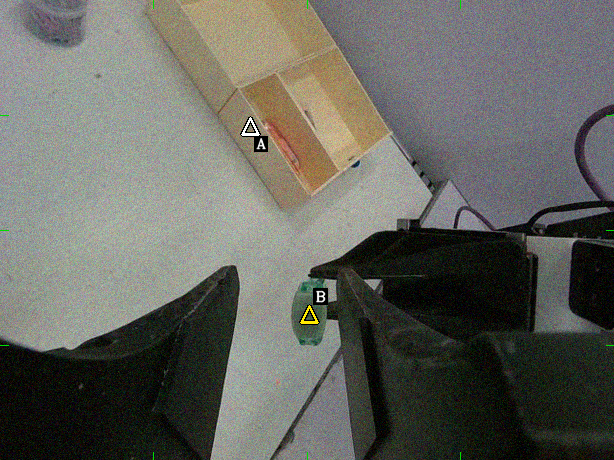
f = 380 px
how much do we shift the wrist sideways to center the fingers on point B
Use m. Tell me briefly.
0.009 m right, more or less.

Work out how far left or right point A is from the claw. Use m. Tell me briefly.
Estimate: 0.061 m left.

